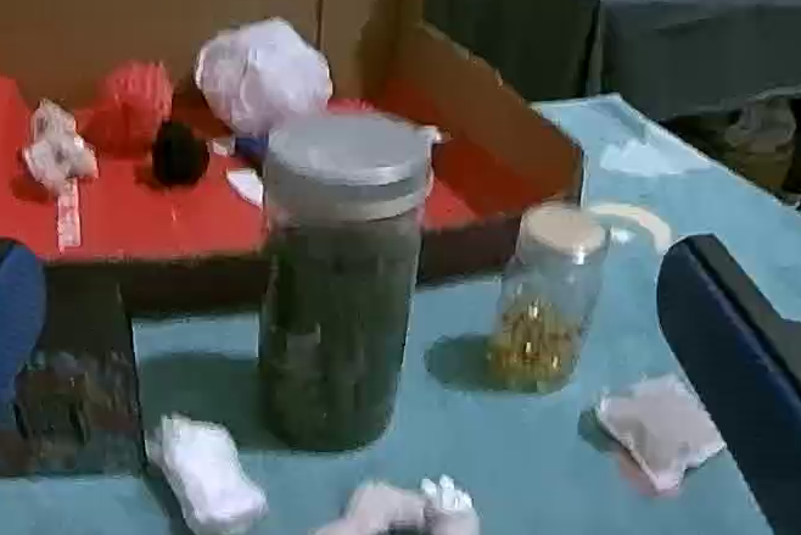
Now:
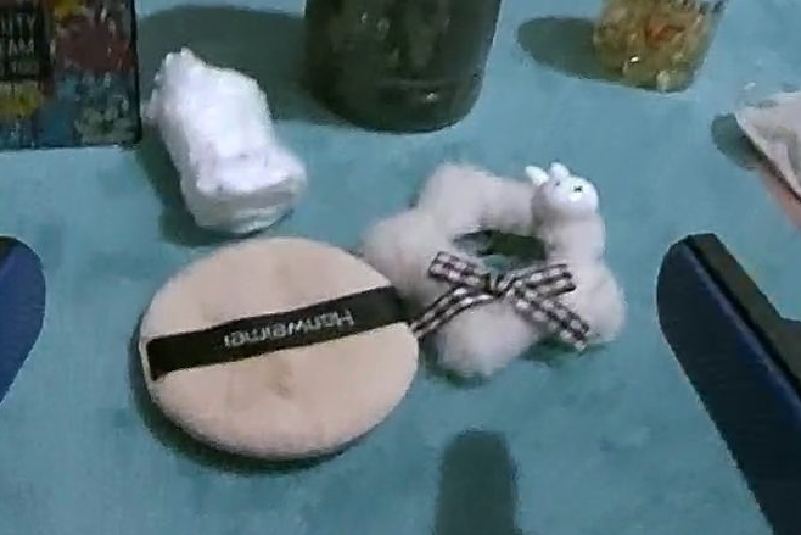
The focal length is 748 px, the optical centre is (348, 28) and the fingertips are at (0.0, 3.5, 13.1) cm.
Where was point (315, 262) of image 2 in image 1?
out of view
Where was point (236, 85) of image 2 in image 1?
[213, 437]
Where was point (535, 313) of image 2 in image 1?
out of view
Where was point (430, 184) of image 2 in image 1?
[353, 499]
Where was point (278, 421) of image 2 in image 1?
out of view
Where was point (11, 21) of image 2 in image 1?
[51, 404]
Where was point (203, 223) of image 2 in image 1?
out of view
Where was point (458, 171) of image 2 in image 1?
[373, 487]
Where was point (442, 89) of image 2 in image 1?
[363, 422]
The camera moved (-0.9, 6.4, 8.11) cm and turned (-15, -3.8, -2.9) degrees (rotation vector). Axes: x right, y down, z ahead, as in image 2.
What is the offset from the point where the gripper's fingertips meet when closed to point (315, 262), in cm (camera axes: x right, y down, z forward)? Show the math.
In image 1: out of view, so can't triangulate
Depth by eye ≈ 15.4 cm
Right of the camera ≈ -0.7 cm
Down from the camera ≈ 5.0 cm
Offset = (right, down, depth) - fingertips = (-0.7, 5.0, 15.4) - (0.0, 3.5, 13.1) = (-0.7, 1.5, 2.3) cm
Would closing now pinch that exact spot? no
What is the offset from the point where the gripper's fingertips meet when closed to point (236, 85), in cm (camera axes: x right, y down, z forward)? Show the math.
In image 1: (213, 437)
Lens distortion: too large to triangulate
Depth by eye ≈ 18.9 cm
Right of the camera = (x - centre x) · depth / focal length = (236 - 348) · 18.9 / 748 = -2.8 cm
Down from the camera = (y - centre y) · depth / focal length = (85 - 28) · 18.9 / 748 = 1.4 cm
Offset = (right, down, depth) - fingertips = (-2.8, 1.4, 18.9) - (0.0, 3.5, 13.1) = (-2.8, -2.1, 5.8) cm
Would closing now pinch that exact spot? no
